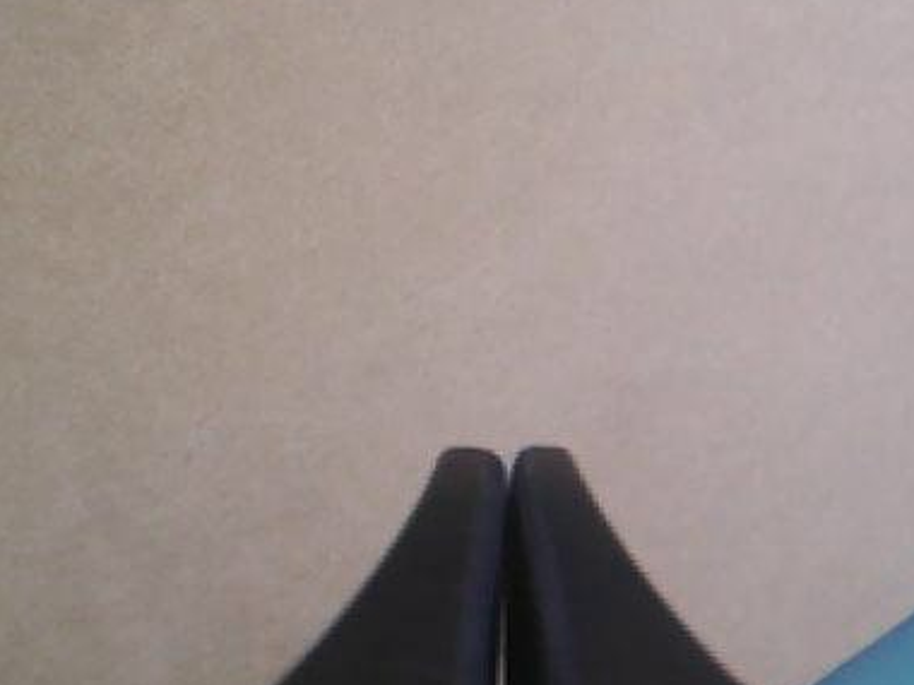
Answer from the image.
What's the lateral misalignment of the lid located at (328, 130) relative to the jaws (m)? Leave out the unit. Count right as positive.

-0.040

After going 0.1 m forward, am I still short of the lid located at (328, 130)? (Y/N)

Y

